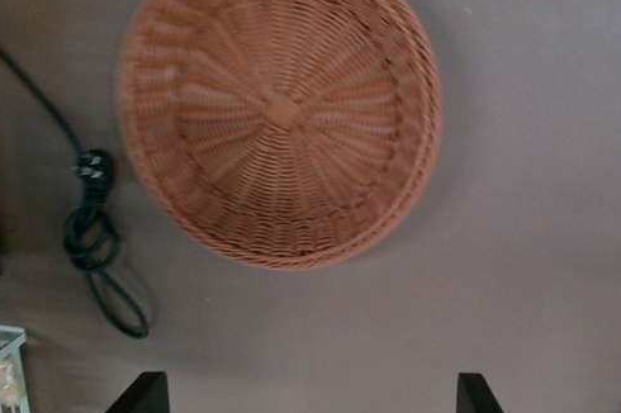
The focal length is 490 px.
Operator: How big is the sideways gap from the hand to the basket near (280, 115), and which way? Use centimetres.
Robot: Left by 5.6 cm
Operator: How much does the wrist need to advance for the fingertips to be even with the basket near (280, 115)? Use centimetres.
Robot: 33.1 cm
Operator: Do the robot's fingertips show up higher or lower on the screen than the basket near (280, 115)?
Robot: Lower
